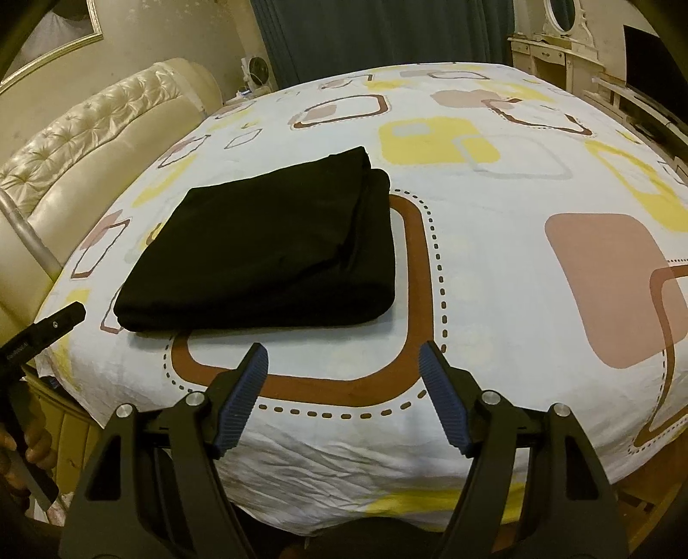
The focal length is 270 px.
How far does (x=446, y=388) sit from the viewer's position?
8.3cm

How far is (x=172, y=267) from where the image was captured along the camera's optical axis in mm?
226

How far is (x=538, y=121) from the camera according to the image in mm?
357

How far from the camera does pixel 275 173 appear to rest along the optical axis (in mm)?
273

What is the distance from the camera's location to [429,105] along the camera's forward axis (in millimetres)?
487

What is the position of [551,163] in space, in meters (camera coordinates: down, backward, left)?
(-0.163, -0.264, -0.296)

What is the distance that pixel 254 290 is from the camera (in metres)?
0.182

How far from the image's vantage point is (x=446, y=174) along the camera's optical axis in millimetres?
290

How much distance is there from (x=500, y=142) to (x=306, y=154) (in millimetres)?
326

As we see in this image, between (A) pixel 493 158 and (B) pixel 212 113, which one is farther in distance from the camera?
(B) pixel 212 113

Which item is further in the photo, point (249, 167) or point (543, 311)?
point (249, 167)

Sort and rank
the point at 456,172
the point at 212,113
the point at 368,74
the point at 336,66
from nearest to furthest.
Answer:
the point at 456,172 < the point at 368,74 < the point at 212,113 < the point at 336,66

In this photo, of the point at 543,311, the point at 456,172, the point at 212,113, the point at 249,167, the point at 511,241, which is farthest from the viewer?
the point at 212,113

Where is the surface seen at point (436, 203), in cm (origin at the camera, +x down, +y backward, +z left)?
(-7.9, -26.1, -9.7)

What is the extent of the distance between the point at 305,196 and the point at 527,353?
8.77 inches

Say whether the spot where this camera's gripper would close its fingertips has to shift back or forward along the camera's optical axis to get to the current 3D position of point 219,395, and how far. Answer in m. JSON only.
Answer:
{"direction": "back", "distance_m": 0.054}

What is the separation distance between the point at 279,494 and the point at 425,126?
20.94 inches

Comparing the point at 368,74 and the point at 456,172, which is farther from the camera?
the point at 368,74

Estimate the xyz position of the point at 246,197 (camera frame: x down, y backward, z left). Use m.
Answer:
(-0.086, -0.261, 0.105)

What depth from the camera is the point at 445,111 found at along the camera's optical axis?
1.462 ft

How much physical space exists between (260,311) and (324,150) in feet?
1.097

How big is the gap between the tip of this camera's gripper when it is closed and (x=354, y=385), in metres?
0.049

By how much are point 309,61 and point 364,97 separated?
2357 mm

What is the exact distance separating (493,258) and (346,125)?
0.430 metres

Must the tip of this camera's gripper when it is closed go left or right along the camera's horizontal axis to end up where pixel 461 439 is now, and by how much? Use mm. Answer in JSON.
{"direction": "right", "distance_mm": 35}

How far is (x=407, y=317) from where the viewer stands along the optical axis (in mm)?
186

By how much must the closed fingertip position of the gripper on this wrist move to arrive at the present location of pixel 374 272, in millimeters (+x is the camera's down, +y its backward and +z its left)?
(-40, -44, -19)
